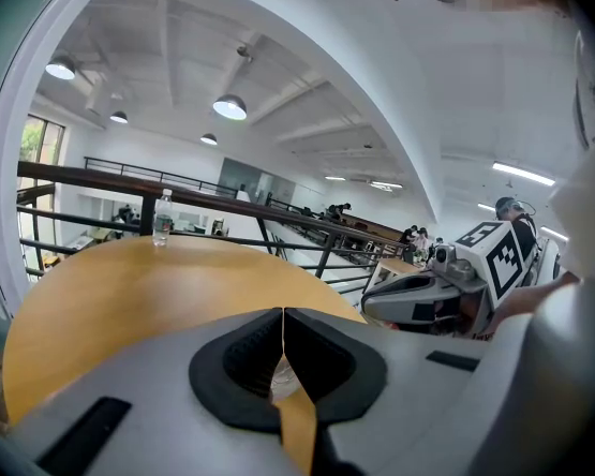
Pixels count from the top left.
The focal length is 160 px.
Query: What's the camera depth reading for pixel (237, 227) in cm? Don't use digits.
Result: four hundred ninety-five centimetres
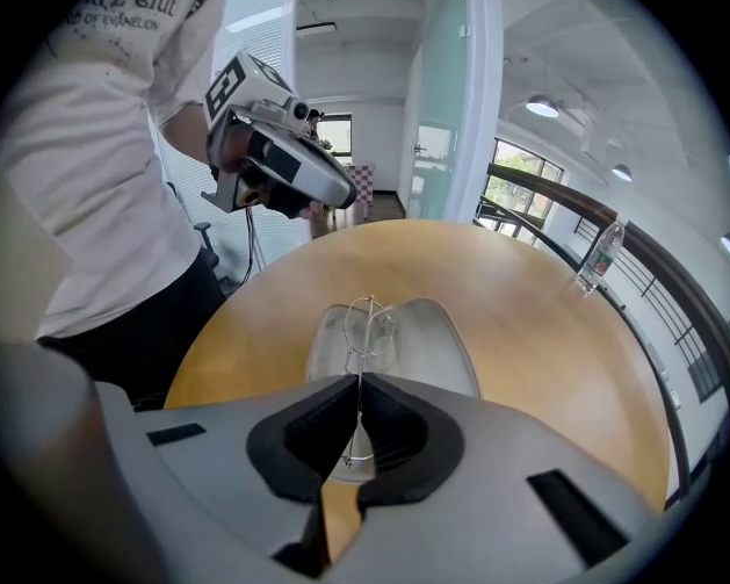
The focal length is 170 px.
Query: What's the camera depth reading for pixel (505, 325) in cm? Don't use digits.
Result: twenty-two centimetres
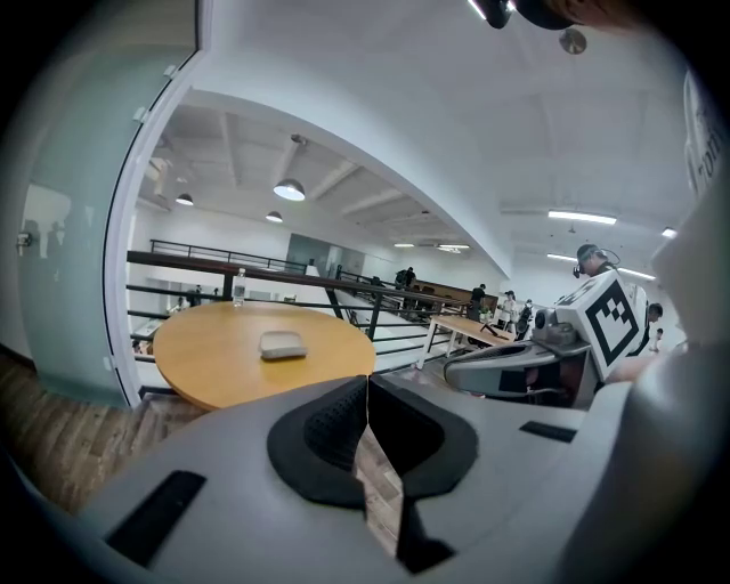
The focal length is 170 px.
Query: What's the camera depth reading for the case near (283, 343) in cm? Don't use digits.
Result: fifty-seven centimetres
